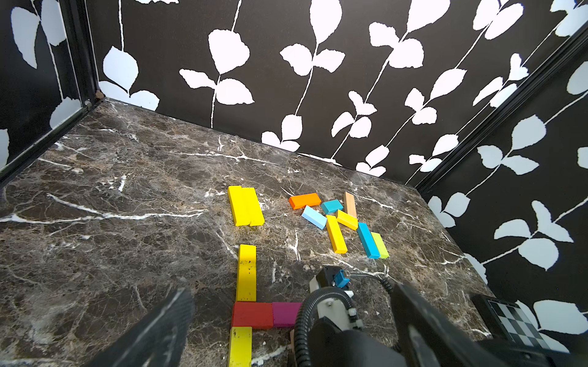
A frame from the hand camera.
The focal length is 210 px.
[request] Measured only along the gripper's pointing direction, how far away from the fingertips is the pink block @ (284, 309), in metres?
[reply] ~0.142 m
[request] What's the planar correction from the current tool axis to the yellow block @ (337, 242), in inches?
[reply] right: 4.5 in; down: 9.9 in
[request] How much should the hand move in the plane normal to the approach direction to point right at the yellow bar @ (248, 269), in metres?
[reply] left: 0.069 m; down: 0.199 m
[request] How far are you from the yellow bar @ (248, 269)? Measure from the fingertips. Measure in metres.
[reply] ~0.280 m
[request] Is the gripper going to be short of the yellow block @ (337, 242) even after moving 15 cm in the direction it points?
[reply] yes
